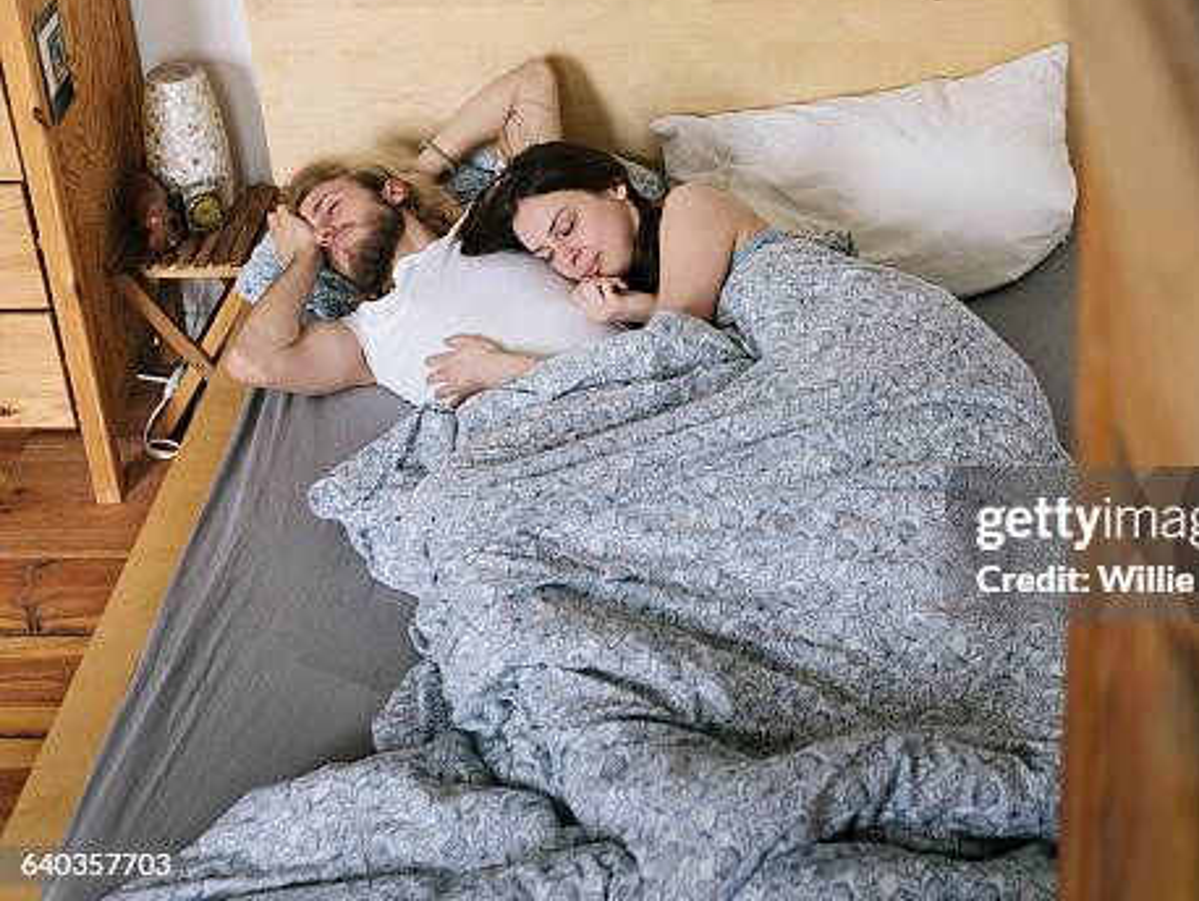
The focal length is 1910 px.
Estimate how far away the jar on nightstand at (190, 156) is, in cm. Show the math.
Endpoints: (169, 61), (207, 231)
True size ≈ 25.7 cm
Apparent size = sqrt((207 - 169)^2 + (231 - 61)^2) = 174 px
Distance = focal length * true size / apparent size = 1910 * 25.7 / 174 = 282.1 cm
